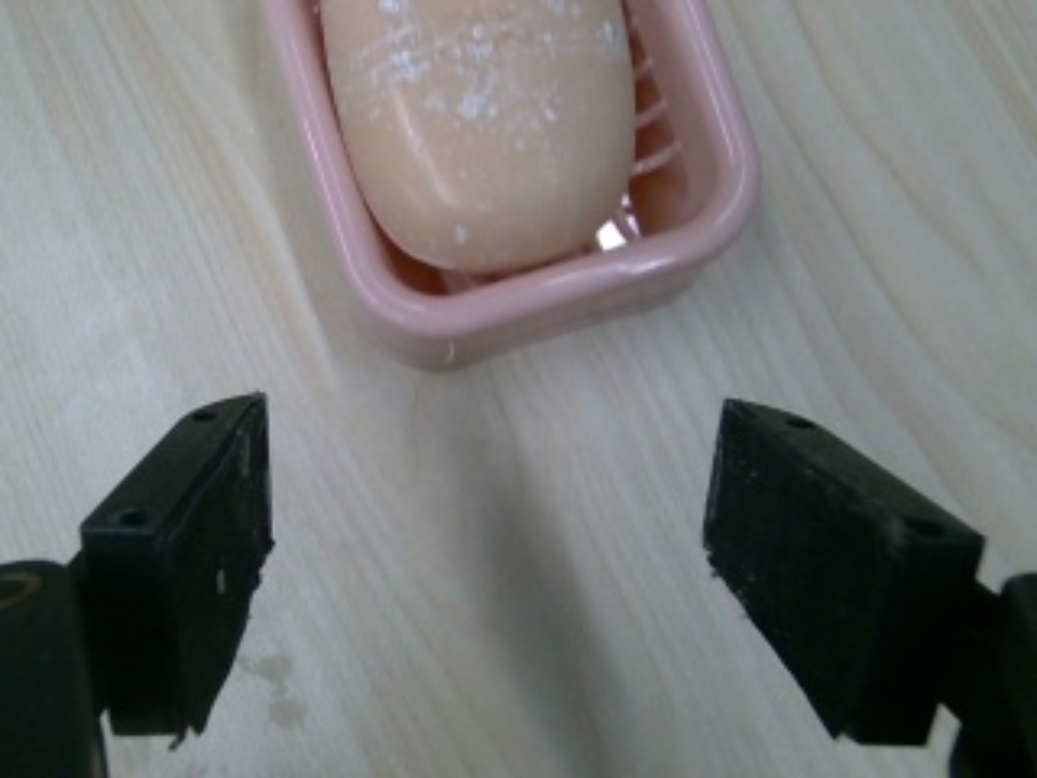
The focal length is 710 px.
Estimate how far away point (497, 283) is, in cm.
13.7
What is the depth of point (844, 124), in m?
0.172
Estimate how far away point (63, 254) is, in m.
0.172
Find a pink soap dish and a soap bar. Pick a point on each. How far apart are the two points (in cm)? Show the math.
Pink soap dish: at (442, 316), depth ~ 13.5 cm
Soap bar: at (481, 85), depth ~ 12.8 cm
Difference across the image ~ 4.2 cm
Depth difference = 13.5 - 12.8 = 0.7 cm
Distance = sqrt(difference across the image**2 + depth difference**2) = sqrt(4.2**2 + 0.7**2) = 4.3 cm
